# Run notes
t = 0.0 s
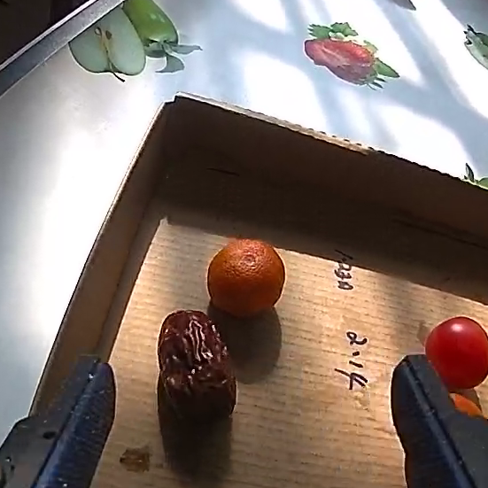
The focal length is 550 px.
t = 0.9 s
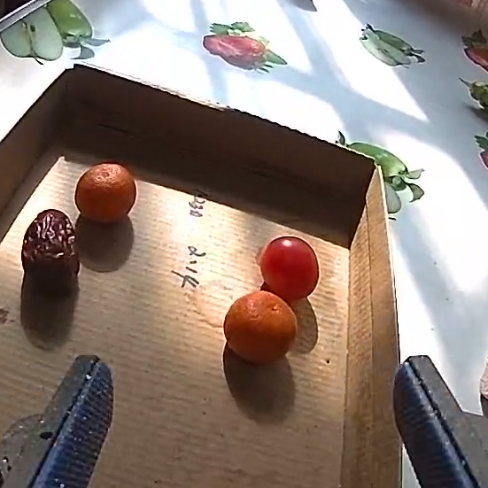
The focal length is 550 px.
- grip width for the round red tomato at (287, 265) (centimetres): 2.8
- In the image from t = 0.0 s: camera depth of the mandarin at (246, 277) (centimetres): 20.7
